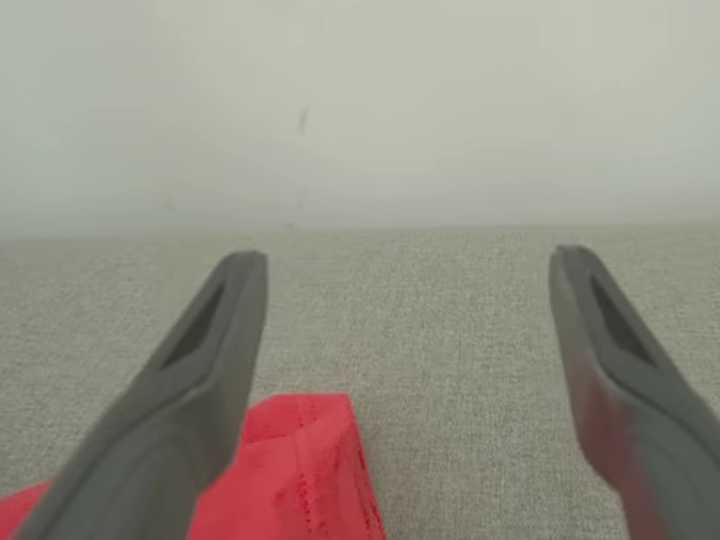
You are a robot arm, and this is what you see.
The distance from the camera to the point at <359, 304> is 31.6 cm.
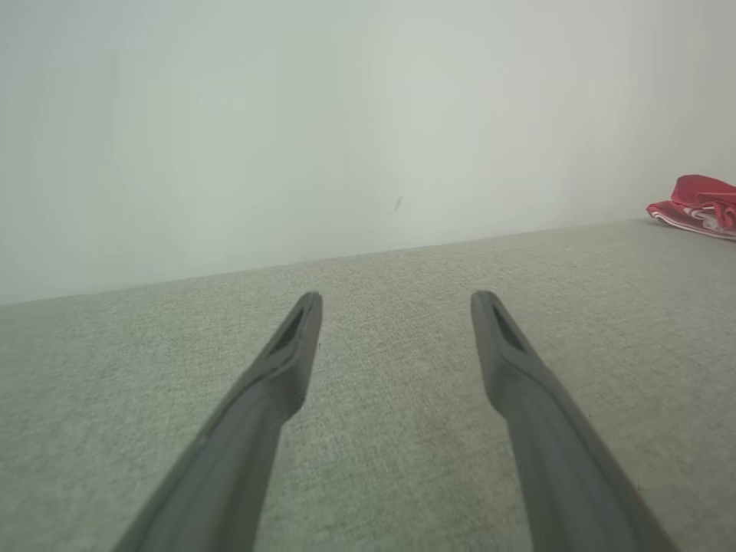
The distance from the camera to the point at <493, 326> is 9.0 cm.
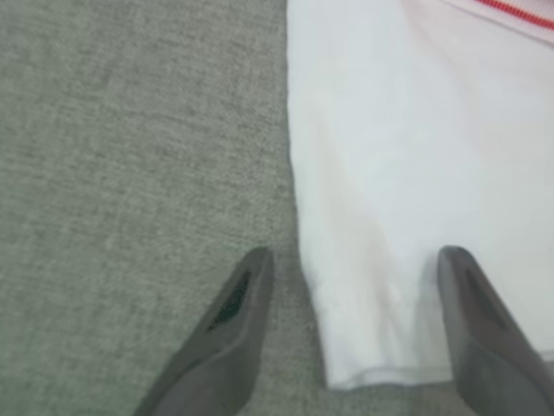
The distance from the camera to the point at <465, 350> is 8.0 cm.
